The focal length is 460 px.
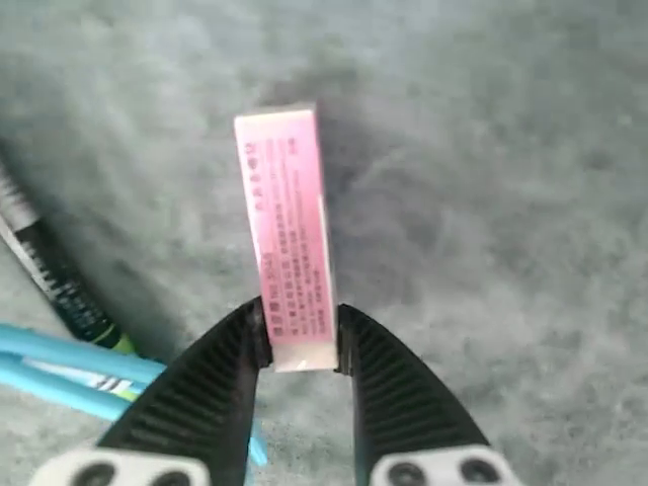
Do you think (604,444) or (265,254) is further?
(604,444)

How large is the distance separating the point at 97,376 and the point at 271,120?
0.094 m

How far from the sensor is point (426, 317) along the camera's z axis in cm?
13.9

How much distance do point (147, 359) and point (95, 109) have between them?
0.074 metres

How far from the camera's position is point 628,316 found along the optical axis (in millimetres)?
136

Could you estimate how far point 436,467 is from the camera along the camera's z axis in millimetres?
73

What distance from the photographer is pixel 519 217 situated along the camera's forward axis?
123mm

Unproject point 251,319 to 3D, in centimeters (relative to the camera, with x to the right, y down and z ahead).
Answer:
(-2.1, 2.0, 11.9)

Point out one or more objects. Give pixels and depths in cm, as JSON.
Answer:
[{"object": "pink eraser", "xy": [288, 223], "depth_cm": 10.7}, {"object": "pen", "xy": [57, 278], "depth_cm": 13.6}]

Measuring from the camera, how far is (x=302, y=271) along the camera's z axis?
0.112 meters

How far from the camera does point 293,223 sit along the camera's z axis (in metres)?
0.106

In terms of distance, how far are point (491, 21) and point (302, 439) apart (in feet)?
0.471

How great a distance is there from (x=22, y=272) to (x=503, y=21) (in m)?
0.147

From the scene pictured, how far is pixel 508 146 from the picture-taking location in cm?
11.4

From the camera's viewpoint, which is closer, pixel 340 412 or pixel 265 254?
pixel 265 254

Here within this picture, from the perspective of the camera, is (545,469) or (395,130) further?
(545,469)

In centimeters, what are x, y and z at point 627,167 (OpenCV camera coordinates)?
(7.4, -1.9, 11.6)

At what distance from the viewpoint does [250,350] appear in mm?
113
